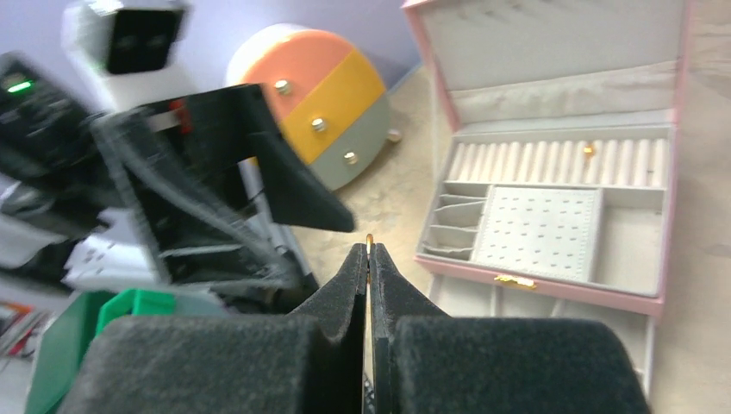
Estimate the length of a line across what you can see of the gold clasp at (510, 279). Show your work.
Actual size ≈ 3.7 cm
Edges: (496, 277), (536, 285)
Size in pixels = √((536 - 496)² + (285 - 277)²) = 41 px
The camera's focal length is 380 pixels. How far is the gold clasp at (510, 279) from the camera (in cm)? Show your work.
Distance from the camera = focal length × actual size / size in pixels = 380 × 3.7 / 41 = 34.3 cm
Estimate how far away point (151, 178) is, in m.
0.185
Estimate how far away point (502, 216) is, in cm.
39.7
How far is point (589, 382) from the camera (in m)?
0.030
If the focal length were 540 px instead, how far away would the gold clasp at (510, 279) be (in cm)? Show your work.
Distance from the camera = focal length × actual size / size in pixels = 540 × 3.7 / 41 = 48.7 cm
